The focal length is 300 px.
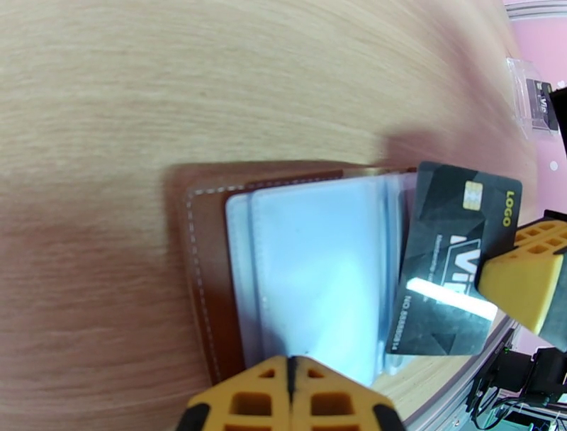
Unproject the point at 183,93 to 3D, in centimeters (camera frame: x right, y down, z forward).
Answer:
(-2.9, -3.6, 7.5)

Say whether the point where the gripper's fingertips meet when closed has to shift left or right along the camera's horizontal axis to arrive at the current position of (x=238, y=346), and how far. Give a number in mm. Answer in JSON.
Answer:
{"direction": "left", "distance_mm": 18}

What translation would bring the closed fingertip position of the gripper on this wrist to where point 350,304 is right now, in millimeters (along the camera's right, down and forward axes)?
(21, -18, 15)

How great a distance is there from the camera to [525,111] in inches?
12.54

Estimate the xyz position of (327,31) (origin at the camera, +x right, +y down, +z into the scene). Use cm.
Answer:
(1.6, -7.6, 10.1)

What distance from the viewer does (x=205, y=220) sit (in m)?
0.078

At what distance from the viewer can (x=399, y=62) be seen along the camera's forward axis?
5.06 inches

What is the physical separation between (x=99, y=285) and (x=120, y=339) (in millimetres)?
17

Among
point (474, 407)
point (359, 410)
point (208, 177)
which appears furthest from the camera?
point (474, 407)

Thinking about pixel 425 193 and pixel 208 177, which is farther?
pixel 425 193

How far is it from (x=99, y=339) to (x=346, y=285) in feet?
0.274

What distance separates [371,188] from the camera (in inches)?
4.12

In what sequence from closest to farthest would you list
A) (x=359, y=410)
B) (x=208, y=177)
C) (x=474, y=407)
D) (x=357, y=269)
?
(x=359, y=410), (x=208, y=177), (x=357, y=269), (x=474, y=407)

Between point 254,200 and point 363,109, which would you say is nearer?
point 254,200

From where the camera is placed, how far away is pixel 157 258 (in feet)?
0.248

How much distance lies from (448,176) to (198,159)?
0.093 metres

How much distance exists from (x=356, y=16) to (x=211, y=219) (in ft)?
0.367

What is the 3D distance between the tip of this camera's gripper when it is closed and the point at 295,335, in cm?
1.1

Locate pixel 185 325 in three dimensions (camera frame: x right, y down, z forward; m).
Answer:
(-0.030, 0.031, 0.081)

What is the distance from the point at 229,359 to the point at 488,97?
0.979 feet

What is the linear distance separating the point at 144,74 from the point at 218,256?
0.056 metres

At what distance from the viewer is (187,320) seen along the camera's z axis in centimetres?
8.1

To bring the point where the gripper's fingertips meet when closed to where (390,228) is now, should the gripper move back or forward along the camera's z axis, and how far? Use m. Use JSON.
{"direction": "forward", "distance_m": 0.022}

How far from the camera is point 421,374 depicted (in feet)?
0.562

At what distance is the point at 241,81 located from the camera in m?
0.084

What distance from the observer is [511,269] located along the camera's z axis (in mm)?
94

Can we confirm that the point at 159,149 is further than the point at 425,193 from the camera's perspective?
No
